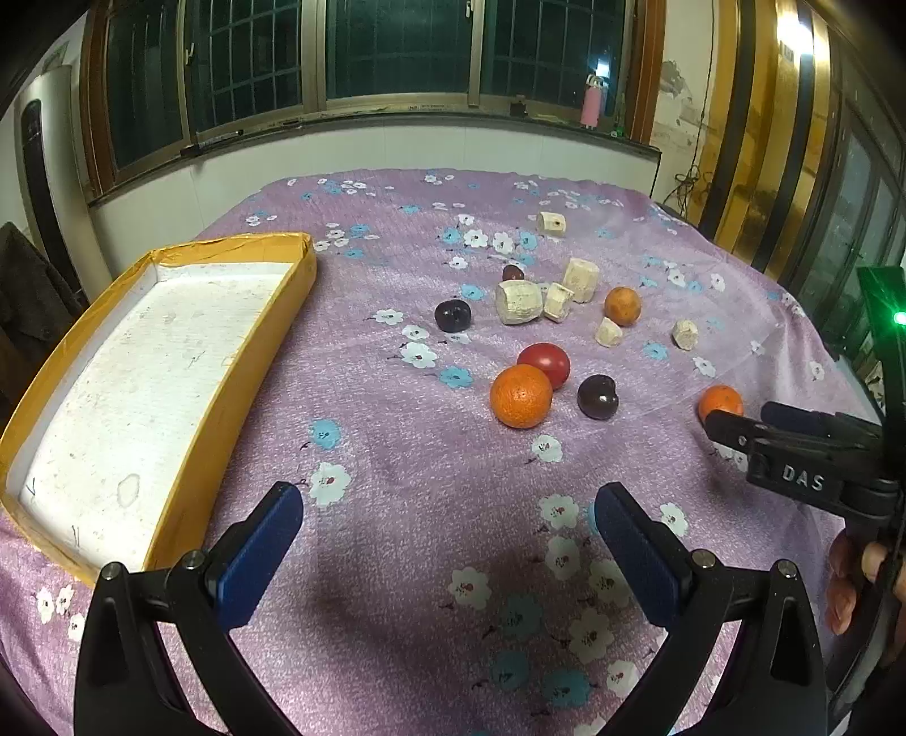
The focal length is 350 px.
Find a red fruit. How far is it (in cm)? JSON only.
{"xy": [545, 364], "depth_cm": 19.6}
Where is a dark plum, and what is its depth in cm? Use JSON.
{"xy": [597, 396], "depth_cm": 18.8}
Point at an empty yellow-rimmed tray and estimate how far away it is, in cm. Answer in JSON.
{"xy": [255, 362], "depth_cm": 18.5}
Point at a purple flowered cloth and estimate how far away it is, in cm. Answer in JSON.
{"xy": [397, 463], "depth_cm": 17.1}
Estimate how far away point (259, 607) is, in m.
0.112
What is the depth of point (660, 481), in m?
0.165
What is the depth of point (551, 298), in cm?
24.4
